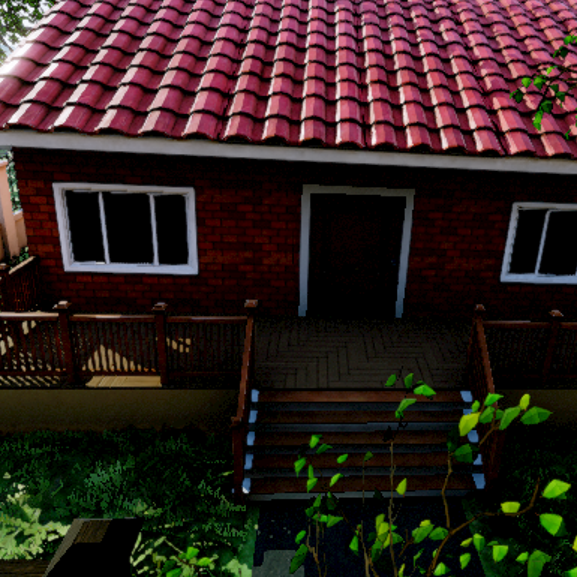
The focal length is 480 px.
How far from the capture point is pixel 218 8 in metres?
8.63

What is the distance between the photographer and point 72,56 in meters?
7.44

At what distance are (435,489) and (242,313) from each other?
405 cm

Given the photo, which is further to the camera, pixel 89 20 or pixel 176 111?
pixel 89 20

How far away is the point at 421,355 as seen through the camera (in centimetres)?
702

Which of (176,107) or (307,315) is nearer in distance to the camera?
(176,107)

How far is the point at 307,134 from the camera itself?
251 inches

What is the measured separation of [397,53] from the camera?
25.2 ft

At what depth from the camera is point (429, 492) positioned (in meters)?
5.72

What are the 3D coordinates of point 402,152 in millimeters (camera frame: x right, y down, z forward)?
(1591, -1903, 6378)

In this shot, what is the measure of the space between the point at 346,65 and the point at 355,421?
5421mm

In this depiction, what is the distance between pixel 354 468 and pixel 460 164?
4224mm

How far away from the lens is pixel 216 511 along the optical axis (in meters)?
5.75

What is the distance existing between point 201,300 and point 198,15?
493 cm

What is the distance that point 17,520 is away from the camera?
573cm

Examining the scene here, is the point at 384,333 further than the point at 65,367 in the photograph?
Yes

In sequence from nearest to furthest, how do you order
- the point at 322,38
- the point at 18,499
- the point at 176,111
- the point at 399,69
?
the point at 18,499, the point at 176,111, the point at 399,69, the point at 322,38

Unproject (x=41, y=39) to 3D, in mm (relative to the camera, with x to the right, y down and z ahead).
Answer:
(-3761, -3859, 7668)

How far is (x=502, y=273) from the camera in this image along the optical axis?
7674 mm

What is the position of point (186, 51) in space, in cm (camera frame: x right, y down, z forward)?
(-159, -375, 754)

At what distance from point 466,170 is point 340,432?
426 cm

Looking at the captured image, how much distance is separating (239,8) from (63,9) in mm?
2868

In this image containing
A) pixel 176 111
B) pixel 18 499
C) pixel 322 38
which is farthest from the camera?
pixel 322 38
